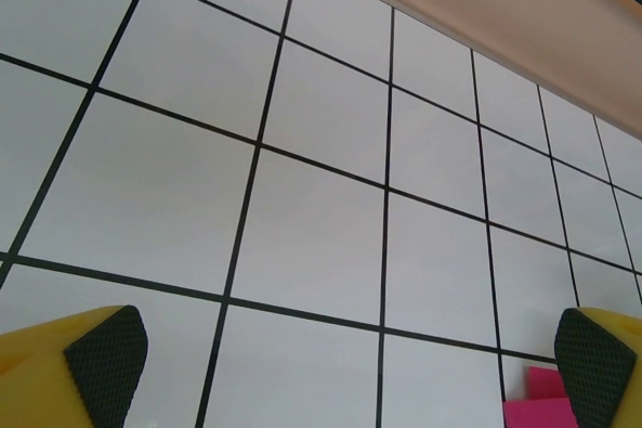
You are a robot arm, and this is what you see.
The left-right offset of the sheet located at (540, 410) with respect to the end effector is thirteen centimetres to the right.
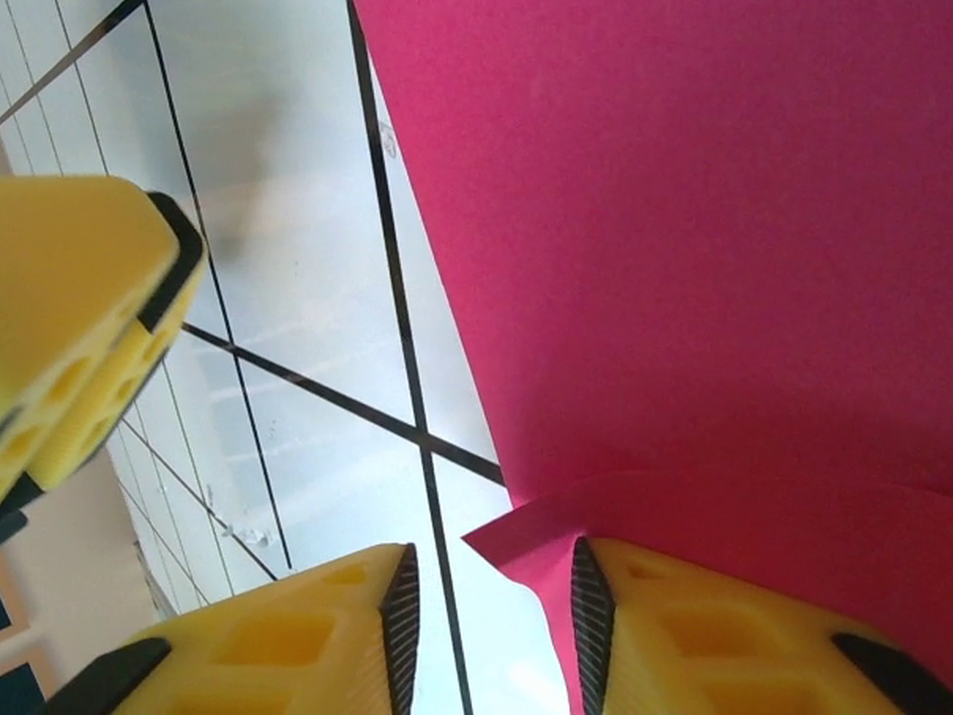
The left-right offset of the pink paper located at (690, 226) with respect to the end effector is two centimetres to the right.
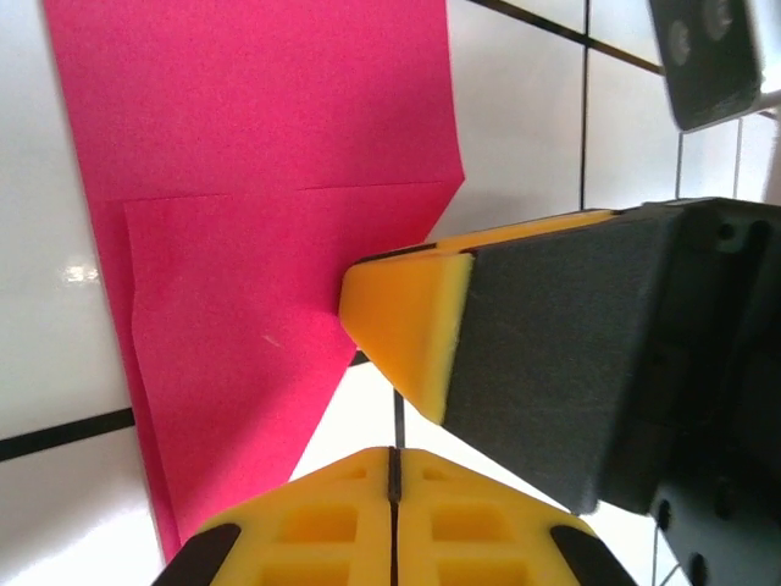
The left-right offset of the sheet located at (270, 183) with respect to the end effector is three centimetres to the left.
